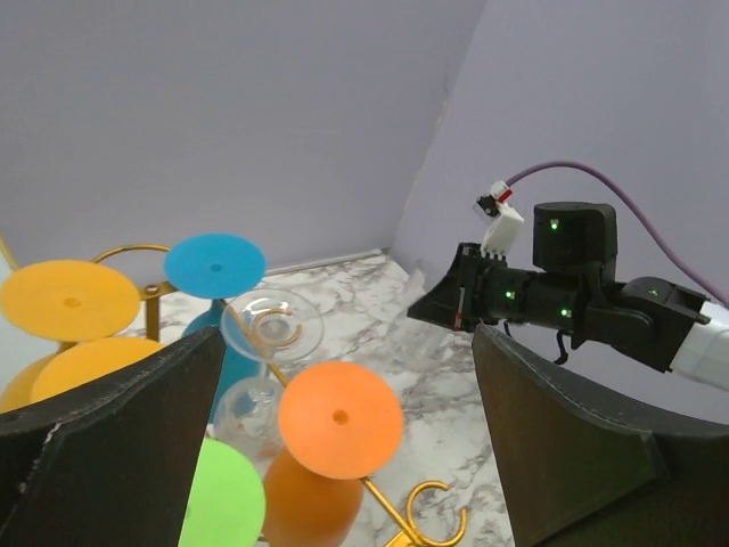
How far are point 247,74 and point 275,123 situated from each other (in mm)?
92

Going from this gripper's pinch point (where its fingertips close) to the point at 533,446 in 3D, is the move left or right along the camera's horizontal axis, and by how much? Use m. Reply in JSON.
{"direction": "right", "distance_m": 0.043}

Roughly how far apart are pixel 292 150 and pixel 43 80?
356 mm

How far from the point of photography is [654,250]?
26.72 inches

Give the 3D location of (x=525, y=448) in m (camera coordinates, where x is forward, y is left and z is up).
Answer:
(0.102, -0.036, -0.039)

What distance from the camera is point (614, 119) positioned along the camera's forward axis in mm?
685

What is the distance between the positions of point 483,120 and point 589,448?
880 mm

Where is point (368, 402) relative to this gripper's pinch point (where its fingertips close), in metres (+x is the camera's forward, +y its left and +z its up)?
(0.128, -0.007, -0.058)

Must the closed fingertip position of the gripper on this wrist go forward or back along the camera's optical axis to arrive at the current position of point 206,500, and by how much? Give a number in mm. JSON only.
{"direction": "forward", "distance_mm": 62}

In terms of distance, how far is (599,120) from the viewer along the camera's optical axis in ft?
2.302

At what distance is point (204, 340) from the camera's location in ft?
0.433

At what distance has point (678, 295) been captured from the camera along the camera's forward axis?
38.4 centimetres

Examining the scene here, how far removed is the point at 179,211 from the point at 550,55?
66.3 cm

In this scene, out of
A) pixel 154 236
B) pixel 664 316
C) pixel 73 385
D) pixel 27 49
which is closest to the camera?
pixel 73 385

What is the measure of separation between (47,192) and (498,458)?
661 mm

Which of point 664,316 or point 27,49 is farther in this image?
point 27,49

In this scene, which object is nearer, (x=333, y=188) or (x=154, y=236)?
(x=154, y=236)

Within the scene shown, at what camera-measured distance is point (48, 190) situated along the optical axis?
0.575 metres

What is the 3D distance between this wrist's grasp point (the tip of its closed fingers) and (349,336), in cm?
68.1

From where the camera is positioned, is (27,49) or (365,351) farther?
(365,351)

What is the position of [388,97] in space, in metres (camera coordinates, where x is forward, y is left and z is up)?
(0.819, -0.038, 0.334)

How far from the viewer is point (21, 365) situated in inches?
19.77

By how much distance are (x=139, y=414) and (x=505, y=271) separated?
42.7cm

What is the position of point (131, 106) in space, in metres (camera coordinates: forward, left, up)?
(0.569, 0.305, 0.222)

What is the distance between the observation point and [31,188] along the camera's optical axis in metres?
0.562

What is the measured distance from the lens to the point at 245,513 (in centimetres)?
21.0

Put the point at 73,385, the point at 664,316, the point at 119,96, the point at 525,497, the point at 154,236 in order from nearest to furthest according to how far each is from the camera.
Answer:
the point at 525,497 < the point at 73,385 < the point at 664,316 < the point at 119,96 < the point at 154,236
